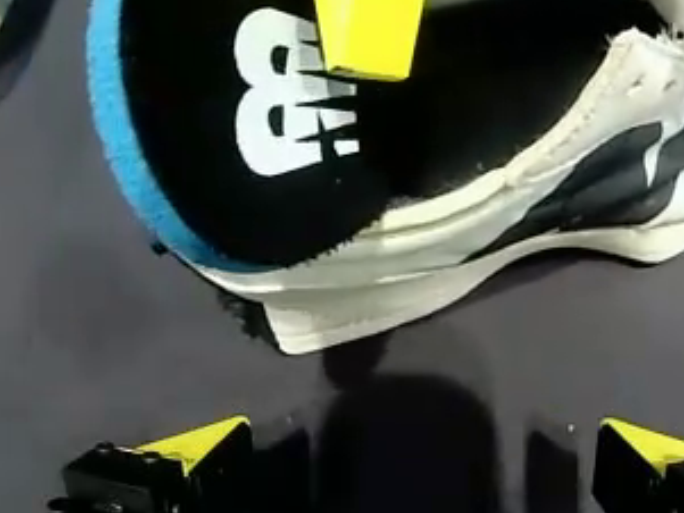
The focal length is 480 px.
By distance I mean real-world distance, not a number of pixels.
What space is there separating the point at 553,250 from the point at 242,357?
135mm

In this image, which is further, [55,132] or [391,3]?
[55,132]

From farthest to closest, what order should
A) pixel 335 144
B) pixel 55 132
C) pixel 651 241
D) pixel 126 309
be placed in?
pixel 55 132 > pixel 126 309 > pixel 651 241 > pixel 335 144

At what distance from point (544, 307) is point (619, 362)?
4.0cm

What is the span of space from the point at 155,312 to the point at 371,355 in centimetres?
9.7

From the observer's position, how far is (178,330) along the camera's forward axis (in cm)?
19.6

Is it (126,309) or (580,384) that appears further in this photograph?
(126,309)

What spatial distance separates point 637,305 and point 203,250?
17.8cm

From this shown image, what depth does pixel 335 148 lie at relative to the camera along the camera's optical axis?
0.082 meters

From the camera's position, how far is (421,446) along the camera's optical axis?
0.170m

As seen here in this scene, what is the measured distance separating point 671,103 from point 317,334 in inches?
5.49

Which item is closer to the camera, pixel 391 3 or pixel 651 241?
pixel 391 3

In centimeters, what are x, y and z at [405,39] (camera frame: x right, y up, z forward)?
(1.0, 4.0, 8.1)

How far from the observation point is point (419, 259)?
12.4 cm

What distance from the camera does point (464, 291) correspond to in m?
0.173

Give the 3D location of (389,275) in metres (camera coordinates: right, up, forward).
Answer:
(0.013, -0.005, 0.133)

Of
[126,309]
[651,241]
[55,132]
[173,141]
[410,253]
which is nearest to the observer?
[173,141]

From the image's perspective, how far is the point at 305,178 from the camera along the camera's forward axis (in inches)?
3.03

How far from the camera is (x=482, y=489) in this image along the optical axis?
0.529ft

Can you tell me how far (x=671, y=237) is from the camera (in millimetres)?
159

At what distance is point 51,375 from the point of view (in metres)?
0.199

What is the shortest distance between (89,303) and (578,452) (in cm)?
22.4

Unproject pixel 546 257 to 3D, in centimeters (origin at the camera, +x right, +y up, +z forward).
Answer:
(8.3, -0.1, 18.2)
